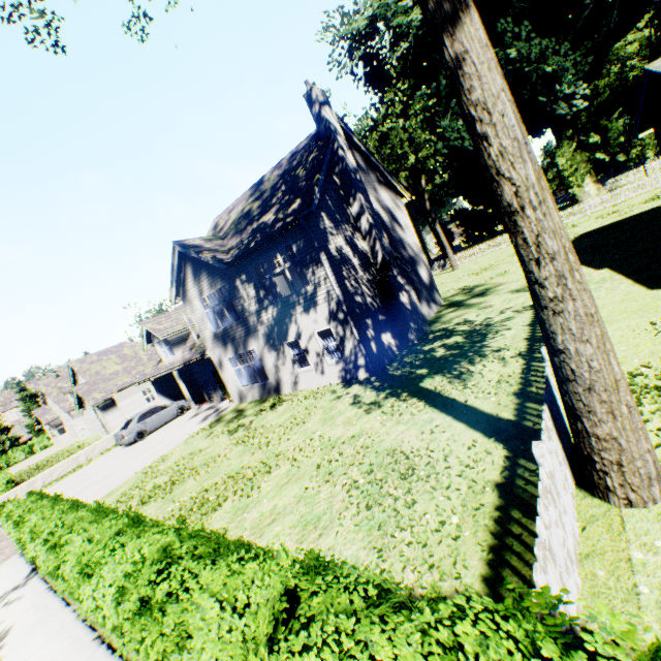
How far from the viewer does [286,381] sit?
16.5 meters

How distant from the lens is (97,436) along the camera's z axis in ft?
111

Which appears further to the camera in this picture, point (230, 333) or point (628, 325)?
point (230, 333)

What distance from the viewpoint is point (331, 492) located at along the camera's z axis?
7156mm

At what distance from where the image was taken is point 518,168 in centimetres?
370

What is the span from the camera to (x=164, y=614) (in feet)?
11.5

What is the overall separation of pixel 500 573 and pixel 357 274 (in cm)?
1162

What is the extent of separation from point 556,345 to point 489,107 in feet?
9.40

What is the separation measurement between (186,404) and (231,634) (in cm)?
2360

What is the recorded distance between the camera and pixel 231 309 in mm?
17344

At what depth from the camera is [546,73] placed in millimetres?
28562

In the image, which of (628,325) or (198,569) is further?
(628,325)

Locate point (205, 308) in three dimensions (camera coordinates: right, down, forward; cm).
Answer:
(-699, -124, 1842)

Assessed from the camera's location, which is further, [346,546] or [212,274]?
[212,274]

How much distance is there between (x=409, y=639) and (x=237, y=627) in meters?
1.48

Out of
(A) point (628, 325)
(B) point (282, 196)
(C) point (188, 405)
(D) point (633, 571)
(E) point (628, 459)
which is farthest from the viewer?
(C) point (188, 405)

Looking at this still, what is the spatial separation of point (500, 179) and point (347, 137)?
1522 centimetres

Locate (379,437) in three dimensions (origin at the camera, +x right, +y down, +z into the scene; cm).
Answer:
(126, 275, 849)

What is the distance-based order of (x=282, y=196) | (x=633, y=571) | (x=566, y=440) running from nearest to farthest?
(x=633, y=571) < (x=566, y=440) < (x=282, y=196)

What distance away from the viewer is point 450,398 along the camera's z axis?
866 cm

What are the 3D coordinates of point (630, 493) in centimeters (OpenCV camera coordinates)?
(368, 200, 406)

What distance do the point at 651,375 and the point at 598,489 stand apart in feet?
11.2

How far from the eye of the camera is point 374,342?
45.5 ft
